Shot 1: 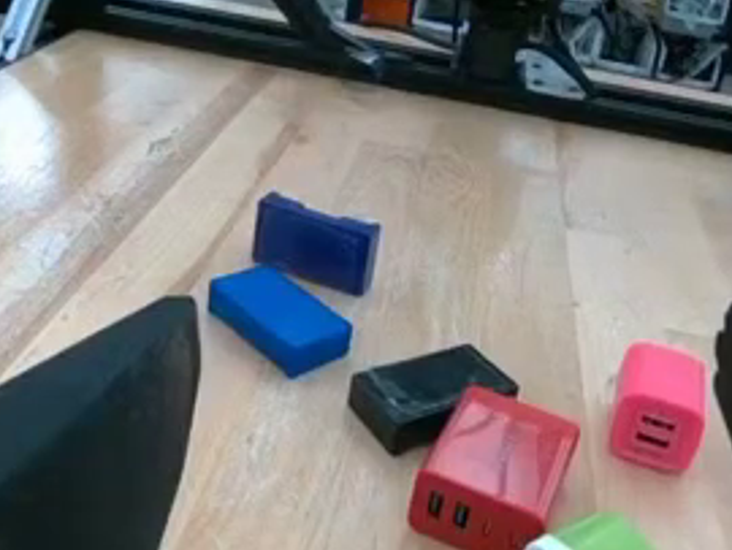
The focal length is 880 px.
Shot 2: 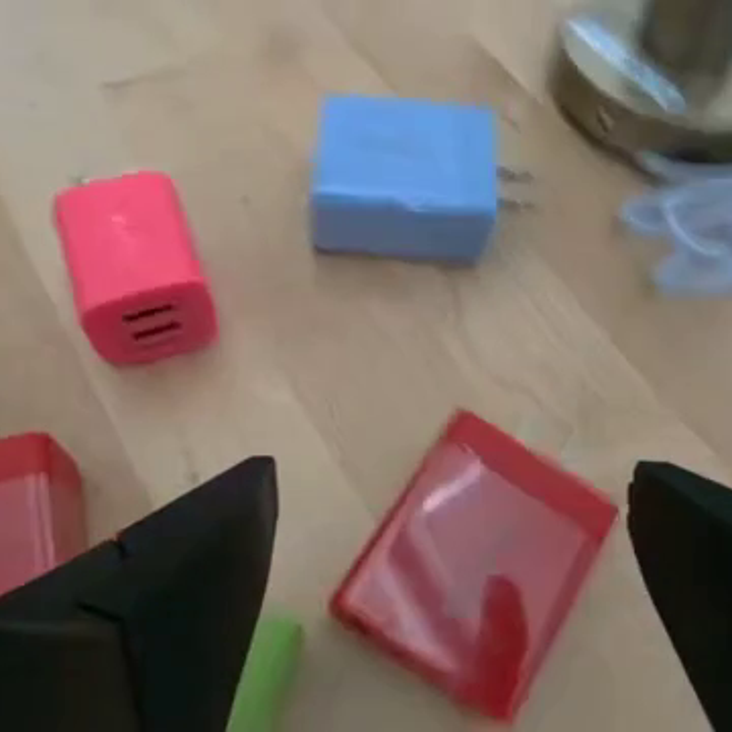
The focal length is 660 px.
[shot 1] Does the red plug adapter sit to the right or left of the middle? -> Right.
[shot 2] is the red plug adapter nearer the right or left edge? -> Left.
